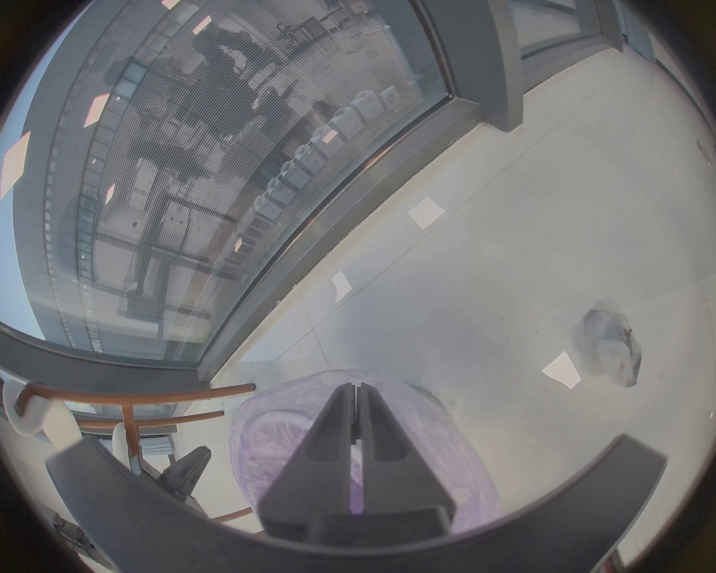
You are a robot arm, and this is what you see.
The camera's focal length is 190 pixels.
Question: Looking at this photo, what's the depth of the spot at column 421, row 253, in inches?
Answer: 13.6 inches

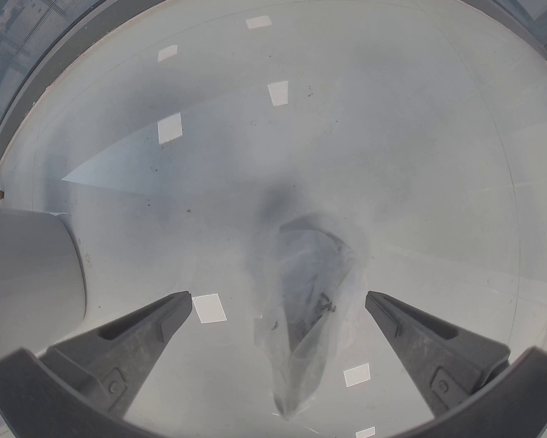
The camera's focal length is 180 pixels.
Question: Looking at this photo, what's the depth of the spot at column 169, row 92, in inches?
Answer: 5.8 inches

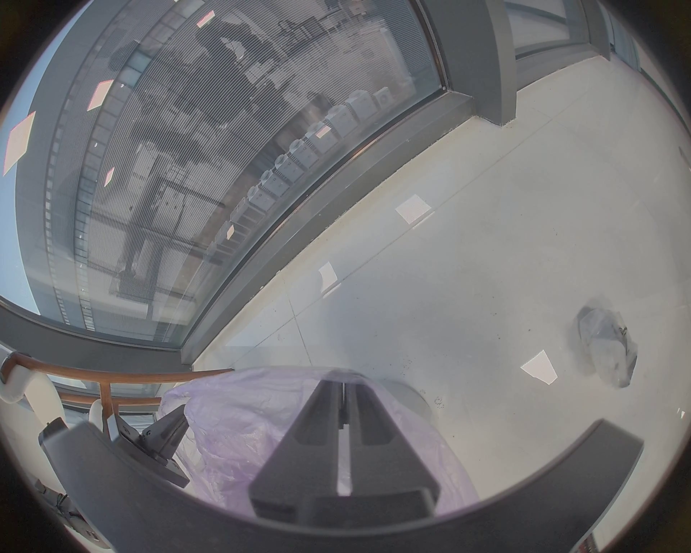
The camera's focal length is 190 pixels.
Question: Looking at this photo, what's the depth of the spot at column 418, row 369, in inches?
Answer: 10.2 inches

